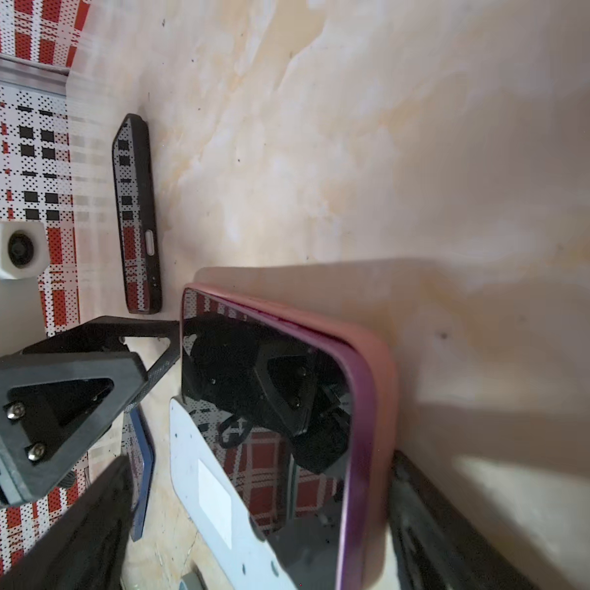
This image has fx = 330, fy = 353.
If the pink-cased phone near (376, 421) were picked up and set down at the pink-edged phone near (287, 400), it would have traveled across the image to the left.
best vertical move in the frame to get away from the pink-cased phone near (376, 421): down
